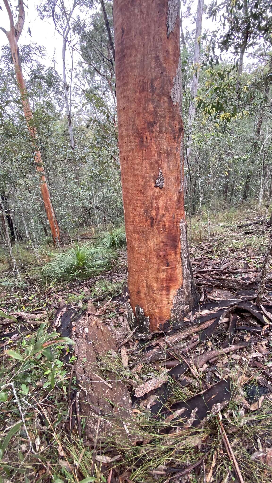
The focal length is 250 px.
| the peeling bark patch @ (189, 284) overall length | 0.62 metres. |
| measured distance the fallen bark strip @ (94, 376) to the tussock grass clump @ (79, 263) | 1.76 metres. |
| further back: the tussock grass clump @ (79, 263) or the fallen bark strip @ (94, 376) | The tussock grass clump. |
